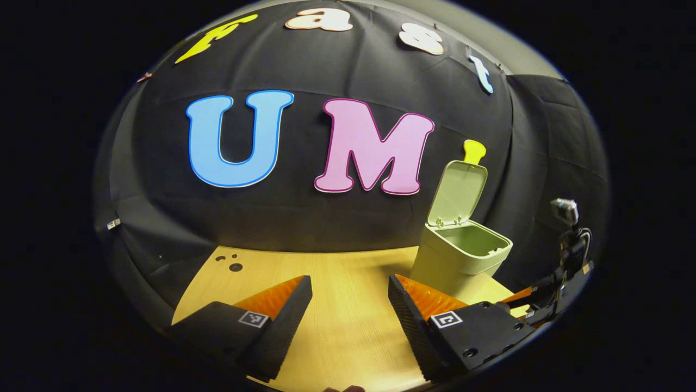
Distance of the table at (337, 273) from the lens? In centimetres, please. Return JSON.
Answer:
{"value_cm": 55.2}
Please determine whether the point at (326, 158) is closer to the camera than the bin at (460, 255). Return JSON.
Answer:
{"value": false}
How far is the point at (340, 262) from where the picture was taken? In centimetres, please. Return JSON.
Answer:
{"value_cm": 61.0}
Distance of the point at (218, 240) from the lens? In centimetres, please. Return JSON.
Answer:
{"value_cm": 52.9}
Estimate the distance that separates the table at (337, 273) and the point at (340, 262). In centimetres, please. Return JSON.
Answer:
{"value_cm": 6.2}
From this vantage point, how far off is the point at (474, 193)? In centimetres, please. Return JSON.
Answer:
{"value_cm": 41.3}
